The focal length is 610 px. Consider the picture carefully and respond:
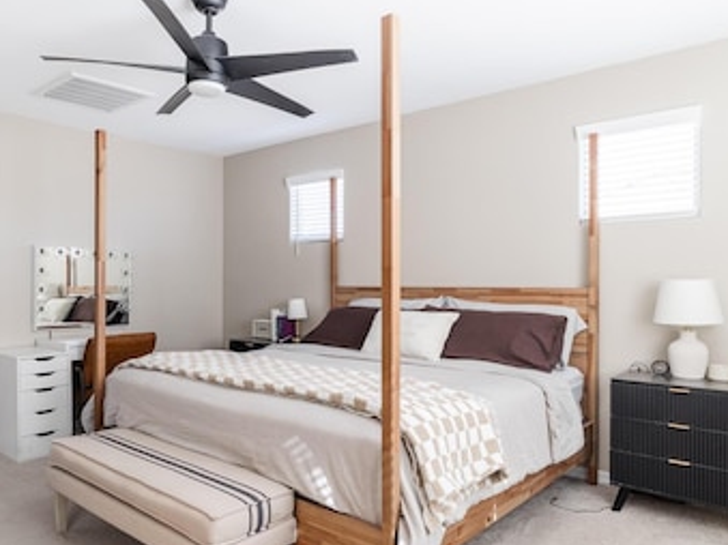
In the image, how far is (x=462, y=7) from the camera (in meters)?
2.96

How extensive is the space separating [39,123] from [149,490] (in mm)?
3492

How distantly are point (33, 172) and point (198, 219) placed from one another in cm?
163

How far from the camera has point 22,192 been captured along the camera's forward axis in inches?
174

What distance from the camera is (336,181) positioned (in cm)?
505

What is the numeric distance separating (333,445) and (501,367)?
1505 mm

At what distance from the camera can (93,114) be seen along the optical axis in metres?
4.41

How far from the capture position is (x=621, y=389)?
3.31 m

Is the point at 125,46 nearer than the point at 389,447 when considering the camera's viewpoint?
No

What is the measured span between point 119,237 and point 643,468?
4.15m

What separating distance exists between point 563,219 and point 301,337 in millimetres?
2157

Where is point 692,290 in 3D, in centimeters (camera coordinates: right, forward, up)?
(161, 327, -10)

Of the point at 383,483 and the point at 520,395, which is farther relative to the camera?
the point at 520,395

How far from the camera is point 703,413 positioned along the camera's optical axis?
3079 mm

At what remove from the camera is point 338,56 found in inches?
102

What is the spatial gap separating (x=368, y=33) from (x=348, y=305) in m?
2.08

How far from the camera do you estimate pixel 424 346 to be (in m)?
3.72

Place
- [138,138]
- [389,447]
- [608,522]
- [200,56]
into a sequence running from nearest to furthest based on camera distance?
1. [389,447]
2. [200,56]
3. [608,522]
4. [138,138]

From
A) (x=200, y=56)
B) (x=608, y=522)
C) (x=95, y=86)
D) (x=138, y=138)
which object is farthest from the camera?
(x=138, y=138)

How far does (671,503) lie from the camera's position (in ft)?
11.3

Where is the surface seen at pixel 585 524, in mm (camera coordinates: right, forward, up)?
(1069, 3138, -1246)

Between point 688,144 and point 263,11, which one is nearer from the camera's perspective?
point 263,11

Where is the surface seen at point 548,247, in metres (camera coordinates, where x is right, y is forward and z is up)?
(1.13, 4.02, 0.15)
